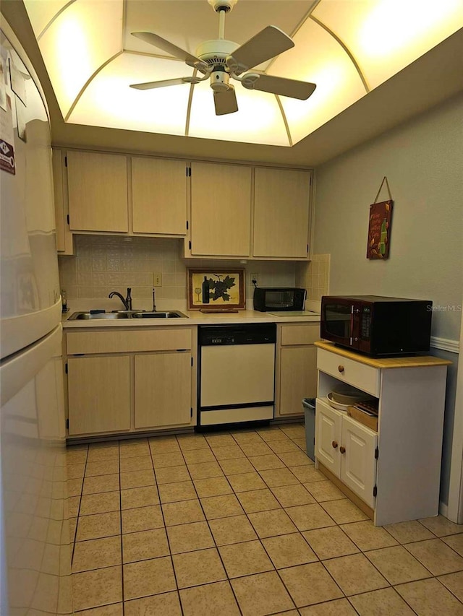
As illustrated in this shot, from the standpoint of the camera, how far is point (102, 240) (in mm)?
3441

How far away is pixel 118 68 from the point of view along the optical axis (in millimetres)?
2562

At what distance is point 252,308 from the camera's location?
383 cm

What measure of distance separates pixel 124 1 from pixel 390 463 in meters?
2.78

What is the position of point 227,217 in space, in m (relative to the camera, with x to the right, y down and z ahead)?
(-0.03, -0.80, 3.44)

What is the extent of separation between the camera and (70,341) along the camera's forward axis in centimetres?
285

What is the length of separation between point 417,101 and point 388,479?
2067 mm

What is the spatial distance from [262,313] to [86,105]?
2.12m

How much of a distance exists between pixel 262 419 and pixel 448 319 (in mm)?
1765

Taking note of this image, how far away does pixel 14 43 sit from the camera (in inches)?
23.6

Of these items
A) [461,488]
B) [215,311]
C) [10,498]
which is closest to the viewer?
[10,498]

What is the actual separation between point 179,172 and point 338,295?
169 centimetres

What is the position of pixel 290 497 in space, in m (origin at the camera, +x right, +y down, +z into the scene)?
(0.35, 1.12, 2.32)

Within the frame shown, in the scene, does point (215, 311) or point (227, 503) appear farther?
point (215, 311)

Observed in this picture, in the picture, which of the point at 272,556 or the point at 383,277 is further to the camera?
the point at 383,277

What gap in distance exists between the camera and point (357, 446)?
217cm

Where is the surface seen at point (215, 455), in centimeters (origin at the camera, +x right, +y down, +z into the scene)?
(-11, 108, 285)

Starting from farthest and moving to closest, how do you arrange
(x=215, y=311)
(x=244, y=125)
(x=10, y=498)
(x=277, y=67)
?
(x=215, y=311)
(x=244, y=125)
(x=277, y=67)
(x=10, y=498)

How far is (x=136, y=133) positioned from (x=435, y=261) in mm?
2151

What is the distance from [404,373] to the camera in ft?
6.61

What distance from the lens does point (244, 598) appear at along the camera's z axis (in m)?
1.59

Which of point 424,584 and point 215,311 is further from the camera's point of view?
point 215,311

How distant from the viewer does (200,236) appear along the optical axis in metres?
3.38
